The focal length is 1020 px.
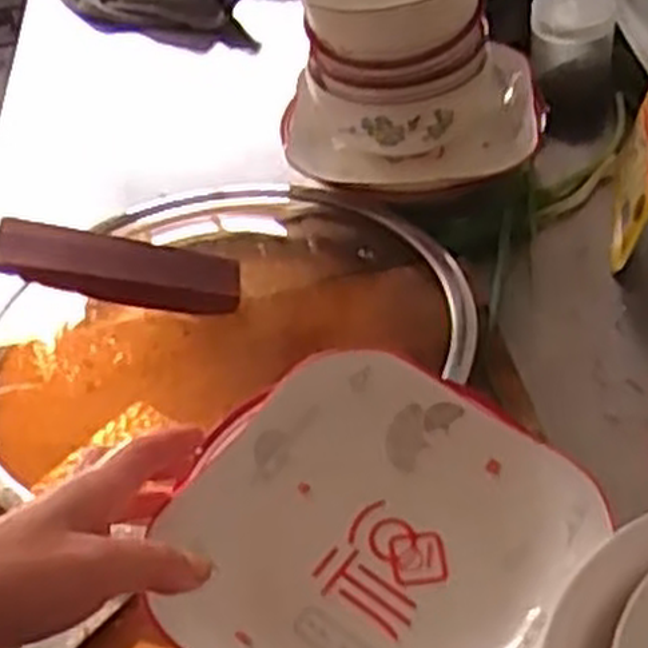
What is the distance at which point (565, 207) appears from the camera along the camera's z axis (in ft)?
2.549

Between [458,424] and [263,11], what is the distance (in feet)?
2.096

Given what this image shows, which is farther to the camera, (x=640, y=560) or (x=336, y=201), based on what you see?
(x=336, y=201)

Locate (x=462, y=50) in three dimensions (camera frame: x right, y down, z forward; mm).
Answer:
(101, -199, 738)

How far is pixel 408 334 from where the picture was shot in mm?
693

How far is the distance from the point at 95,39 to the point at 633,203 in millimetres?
620

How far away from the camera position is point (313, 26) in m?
0.760

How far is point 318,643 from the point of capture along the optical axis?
1.635 ft

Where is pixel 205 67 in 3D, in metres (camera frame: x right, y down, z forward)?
(-0.116, -0.250, 0.997)

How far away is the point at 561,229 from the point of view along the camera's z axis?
2.514 ft

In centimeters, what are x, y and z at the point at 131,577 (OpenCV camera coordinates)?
(-7.4, 9.8, 39.7)

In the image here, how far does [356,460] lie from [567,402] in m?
0.160

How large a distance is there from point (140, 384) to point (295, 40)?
0.496 metres

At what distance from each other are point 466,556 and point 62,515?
221 mm

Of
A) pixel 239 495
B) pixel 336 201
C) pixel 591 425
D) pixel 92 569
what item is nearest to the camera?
pixel 92 569

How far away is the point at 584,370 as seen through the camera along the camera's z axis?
646 millimetres

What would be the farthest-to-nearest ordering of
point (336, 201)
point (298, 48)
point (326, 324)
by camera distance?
point (298, 48) → point (336, 201) → point (326, 324)

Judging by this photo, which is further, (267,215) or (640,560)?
(267,215)

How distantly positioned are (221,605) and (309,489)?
0.260 ft

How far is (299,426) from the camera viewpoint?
0.552 meters

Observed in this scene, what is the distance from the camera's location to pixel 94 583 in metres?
0.388

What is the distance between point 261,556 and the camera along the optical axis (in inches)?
20.54

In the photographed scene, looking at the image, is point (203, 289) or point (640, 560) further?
point (203, 289)
